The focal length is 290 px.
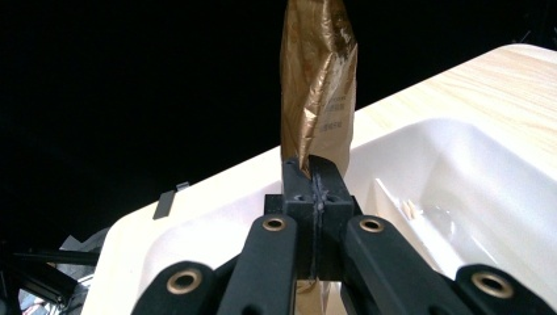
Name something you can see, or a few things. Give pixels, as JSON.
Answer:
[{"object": "bag", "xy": [318, 85]}]

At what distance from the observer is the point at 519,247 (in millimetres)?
171

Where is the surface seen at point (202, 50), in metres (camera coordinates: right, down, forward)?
(-0.208, -0.297, 0.791)

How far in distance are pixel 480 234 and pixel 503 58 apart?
0.897 ft

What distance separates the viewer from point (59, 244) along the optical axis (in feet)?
3.889

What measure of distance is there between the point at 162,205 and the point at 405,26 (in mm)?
877

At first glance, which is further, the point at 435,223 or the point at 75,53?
the point at 75,53

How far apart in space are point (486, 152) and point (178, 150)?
0.942 meters

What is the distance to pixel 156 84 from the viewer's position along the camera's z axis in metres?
0.836

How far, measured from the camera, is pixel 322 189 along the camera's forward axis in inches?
3.28

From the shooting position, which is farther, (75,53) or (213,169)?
(213,169)

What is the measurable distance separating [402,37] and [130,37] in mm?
800

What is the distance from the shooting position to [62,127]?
34.92 inches

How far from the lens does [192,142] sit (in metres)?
0.971

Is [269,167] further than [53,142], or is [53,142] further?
[53,142]

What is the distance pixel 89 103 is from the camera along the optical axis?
84.7 centimetres

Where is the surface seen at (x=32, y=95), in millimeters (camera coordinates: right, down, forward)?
(-705, -178, 813)

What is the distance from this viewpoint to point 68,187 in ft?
3.400
